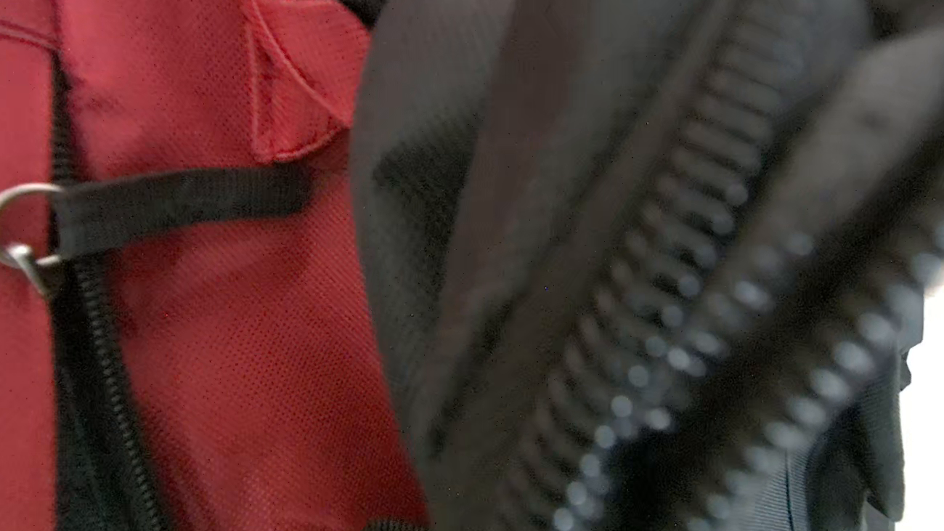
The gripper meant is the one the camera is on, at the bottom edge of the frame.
Do I correct left or right to get aligned with the black fabric located at <122, 212>?
My answer: left.
Along the approach direction, how far must the gripper still advance to reach the black fabric located at <122, 212> (millimetres)?
That'd be 14 millimetres.
Point the gripper at the black fabric located at <122, 212>: going by the camera picture, up or down?
Direction: up.
